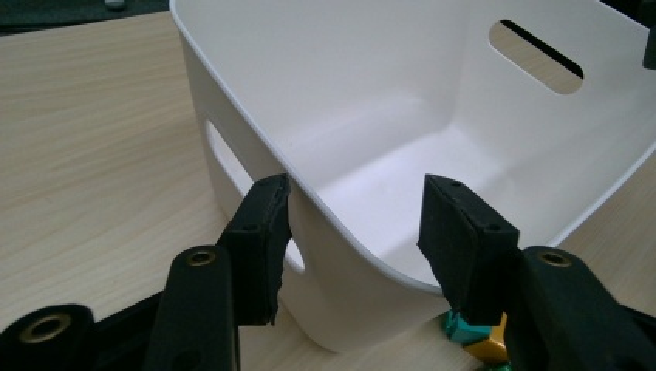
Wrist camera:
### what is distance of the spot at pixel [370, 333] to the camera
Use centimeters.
Around 14.3 cm.

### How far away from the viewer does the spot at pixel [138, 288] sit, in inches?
Somewhere near 8.3 in.

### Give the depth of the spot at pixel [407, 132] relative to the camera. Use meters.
The spot at pixel [407, 132] sits about 0.329 m away.

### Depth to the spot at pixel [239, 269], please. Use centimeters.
It's about 7.5 cm away.

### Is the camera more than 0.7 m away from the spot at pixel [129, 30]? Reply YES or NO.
NO

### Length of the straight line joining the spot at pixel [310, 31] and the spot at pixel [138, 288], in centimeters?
Around 20.7 cm, point to point.

